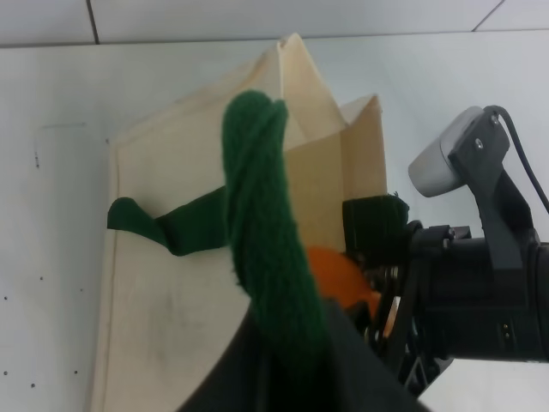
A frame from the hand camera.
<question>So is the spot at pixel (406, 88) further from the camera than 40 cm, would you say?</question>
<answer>yes</answer>
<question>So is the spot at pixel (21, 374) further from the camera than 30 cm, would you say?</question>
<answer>yes</answer>
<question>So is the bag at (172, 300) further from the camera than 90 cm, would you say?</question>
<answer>no</answer>
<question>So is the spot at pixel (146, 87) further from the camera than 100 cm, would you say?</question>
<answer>no</answer>
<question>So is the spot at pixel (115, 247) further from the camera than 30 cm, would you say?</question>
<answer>yes</answer>
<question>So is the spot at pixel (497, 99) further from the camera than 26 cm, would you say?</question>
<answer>yes</answer>
